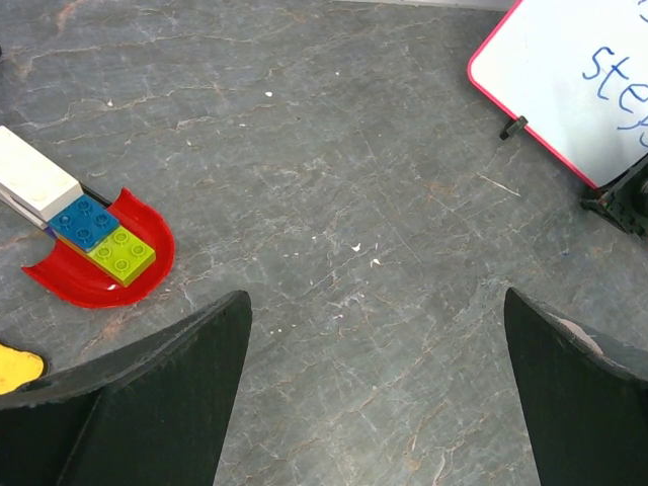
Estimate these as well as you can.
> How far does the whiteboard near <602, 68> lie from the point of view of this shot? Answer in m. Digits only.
0.595
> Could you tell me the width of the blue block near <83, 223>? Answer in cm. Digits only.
3.4
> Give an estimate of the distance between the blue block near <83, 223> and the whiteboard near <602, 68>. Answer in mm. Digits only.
632
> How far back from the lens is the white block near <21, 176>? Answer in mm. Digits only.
294
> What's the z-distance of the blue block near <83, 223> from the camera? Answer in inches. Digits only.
12.5
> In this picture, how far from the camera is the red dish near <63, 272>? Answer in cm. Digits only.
33.2
